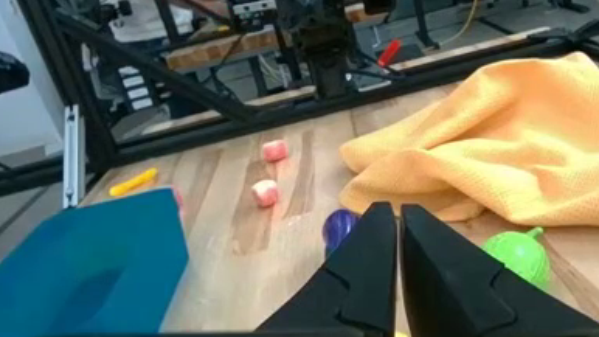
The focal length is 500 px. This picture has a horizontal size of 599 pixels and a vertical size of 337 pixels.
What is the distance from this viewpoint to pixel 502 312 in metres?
0.061

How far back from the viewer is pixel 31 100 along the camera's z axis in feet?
12.352

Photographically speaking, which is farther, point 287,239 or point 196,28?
point 196,28

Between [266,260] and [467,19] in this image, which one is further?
[467,19]

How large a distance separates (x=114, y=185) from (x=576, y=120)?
1.930 feet

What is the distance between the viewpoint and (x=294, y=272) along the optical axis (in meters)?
0.420

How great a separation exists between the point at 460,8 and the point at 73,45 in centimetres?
426.7

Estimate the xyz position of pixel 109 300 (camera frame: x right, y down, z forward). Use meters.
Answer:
(-0.120, 0.084, 0.345)

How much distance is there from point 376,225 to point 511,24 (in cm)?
424.0

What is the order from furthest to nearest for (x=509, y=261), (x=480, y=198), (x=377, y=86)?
(x=377, y=86)
(x=480, y=198)
(x=509, y=261)

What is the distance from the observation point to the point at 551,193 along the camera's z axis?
0.387 meters

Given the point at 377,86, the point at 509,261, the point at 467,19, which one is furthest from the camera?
the point at 467,19

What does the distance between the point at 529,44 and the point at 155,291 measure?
64.9 cm

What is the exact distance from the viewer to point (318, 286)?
7.1 cm

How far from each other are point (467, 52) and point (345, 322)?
0.823 metres

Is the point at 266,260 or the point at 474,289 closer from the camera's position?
the point at 474,289

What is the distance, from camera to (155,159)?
78.4 centimetres

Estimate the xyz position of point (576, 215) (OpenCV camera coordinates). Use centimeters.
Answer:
(20.4, 3.5, 35.4)

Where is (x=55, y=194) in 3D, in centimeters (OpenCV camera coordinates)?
(-34.7, 3.6, 77.3)

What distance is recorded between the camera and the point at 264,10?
570mm

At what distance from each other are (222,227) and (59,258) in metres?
0.144

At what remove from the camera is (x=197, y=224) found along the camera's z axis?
0.551 metres

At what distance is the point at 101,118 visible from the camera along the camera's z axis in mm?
771
